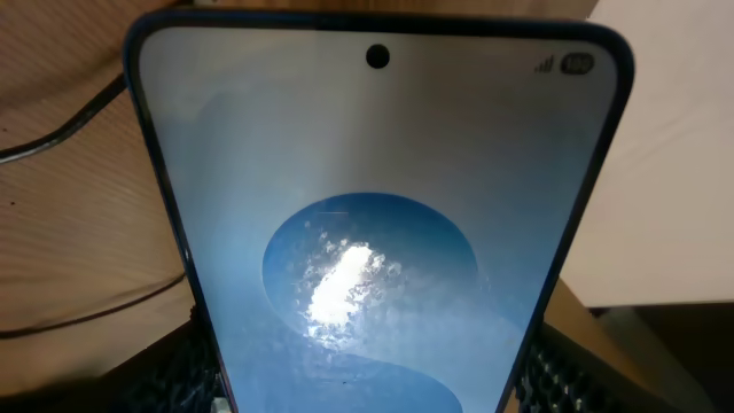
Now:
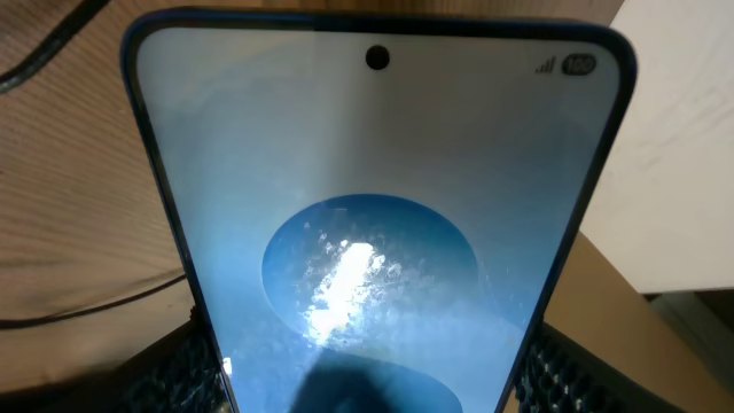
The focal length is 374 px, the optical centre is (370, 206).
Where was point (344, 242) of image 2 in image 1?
moved
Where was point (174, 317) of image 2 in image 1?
[153, 328]
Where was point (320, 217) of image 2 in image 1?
moved
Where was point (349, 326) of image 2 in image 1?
moved
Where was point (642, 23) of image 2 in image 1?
hidden
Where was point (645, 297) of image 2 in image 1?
[594, 312]
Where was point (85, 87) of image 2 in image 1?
[97, 135]
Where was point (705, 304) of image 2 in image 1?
[644, 321]
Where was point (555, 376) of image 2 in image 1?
on the gripper
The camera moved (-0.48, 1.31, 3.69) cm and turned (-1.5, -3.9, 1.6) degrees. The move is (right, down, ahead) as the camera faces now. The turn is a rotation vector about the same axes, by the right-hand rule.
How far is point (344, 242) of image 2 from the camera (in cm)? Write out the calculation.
Match in image 1: it moved, so can't triangulate
Depth by eye: about 7.5 cm
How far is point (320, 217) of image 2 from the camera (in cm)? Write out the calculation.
Match in image 1: it moved, so can't triangulate
Depth by eye: about 7.2 cm
